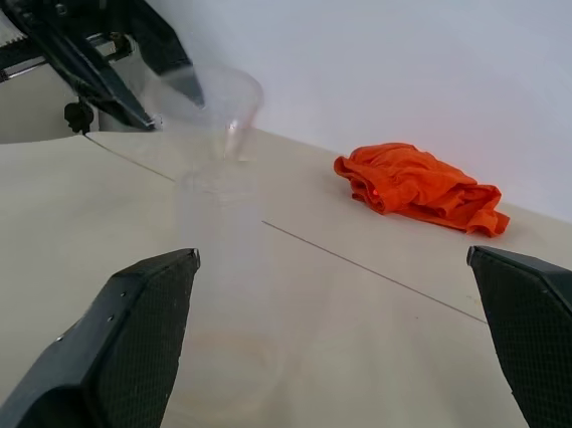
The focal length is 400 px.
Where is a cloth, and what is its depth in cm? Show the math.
Position in the image: (400, 180)
Endpoints: (334, 165), (498, 201)
Span in pixels = sqrt((498 - 334)**2 + (201 - 165)**2) = 168 px
Actual span ~ 25.2 cm
Depth = focal length * actual span / span in pixels = 400 * 25.2 / 168 = 60.0 cm
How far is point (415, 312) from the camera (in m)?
0.343
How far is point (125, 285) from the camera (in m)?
0.070
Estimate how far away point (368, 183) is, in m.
0.573
